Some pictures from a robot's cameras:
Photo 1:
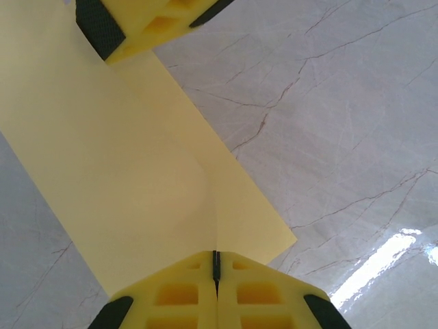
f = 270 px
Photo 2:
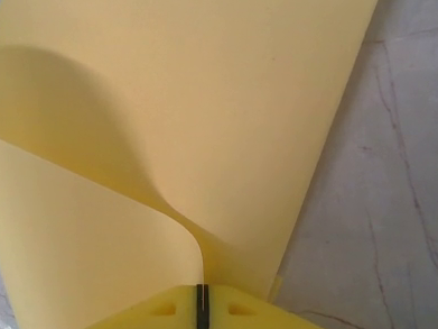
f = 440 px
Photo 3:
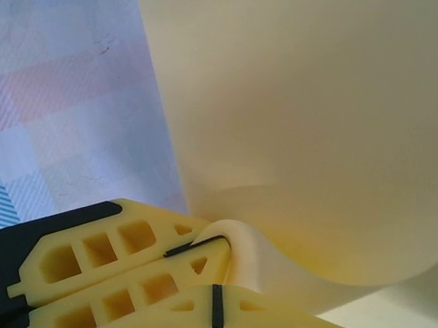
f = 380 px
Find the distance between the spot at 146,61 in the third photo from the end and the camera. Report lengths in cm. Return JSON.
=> {"value_cm": 15.5}
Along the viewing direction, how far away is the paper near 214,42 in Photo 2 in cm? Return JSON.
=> {"value_cm": 9.1}
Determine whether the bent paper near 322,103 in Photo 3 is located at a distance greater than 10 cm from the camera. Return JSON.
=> {"value": false}
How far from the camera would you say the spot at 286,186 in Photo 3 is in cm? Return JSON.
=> {"value_cm": 10.1}
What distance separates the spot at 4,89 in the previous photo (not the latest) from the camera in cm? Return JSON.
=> {"value_cm": 11.8}
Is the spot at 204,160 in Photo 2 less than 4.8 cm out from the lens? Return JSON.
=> {"value": false}
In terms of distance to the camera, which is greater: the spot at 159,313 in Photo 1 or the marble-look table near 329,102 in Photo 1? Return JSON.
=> {"value": "marble-look table near 329,102 in Photo 1"}
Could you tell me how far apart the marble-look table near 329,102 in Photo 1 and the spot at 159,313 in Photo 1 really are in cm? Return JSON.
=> {"value_cm": 13.4}
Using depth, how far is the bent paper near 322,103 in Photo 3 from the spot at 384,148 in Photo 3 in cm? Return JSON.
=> {"value_cm": 1.6}
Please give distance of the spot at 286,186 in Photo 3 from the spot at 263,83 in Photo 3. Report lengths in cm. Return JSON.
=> {"value_cm": 2.8}
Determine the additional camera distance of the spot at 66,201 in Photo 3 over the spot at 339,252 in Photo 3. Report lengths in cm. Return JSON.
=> {"value_cm": 20.8}
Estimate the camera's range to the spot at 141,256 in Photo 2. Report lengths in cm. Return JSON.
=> {"value_cm": 10.2}
